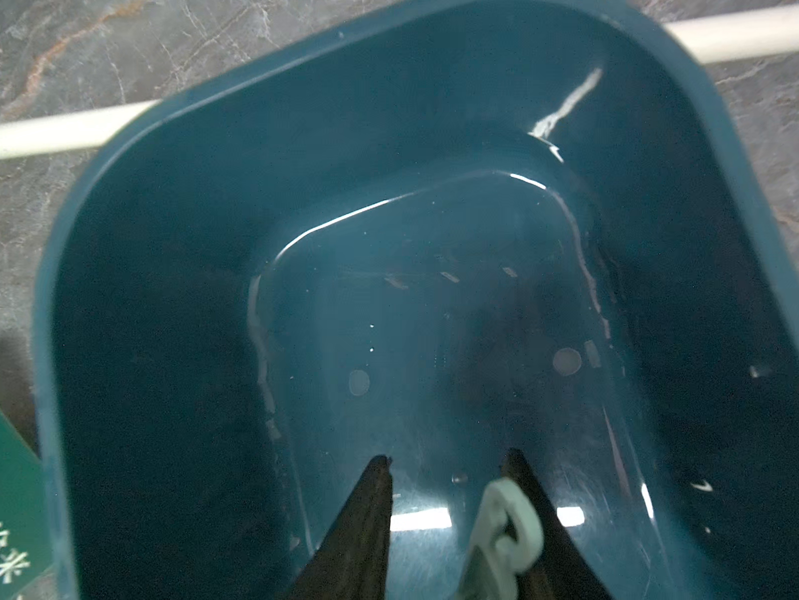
[request] fingertips—the pale clothespin at <504, 525> distance?
[reply] 21 mm
